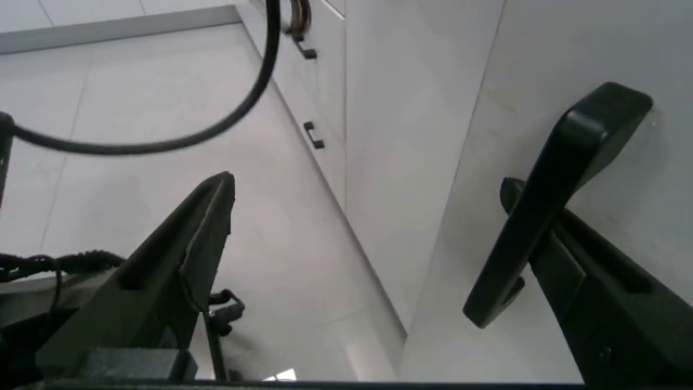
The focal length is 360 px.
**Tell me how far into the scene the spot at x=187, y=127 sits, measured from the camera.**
50.9 inches

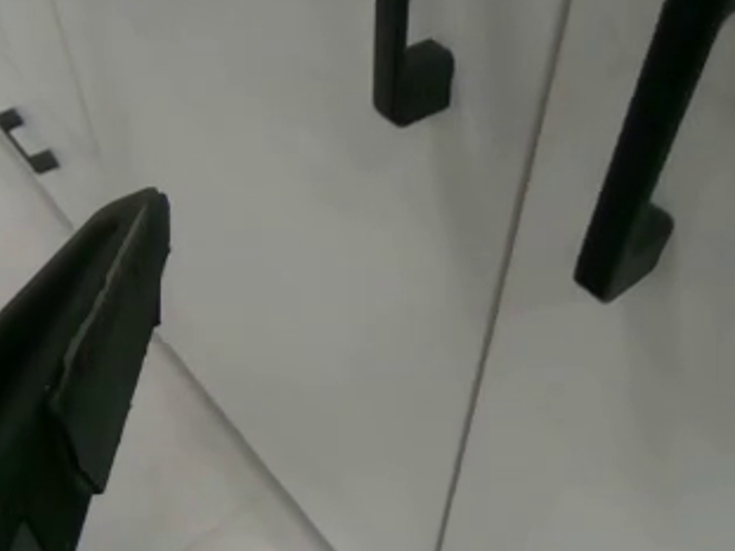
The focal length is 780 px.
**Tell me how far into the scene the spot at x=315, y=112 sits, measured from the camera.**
11.3 inches

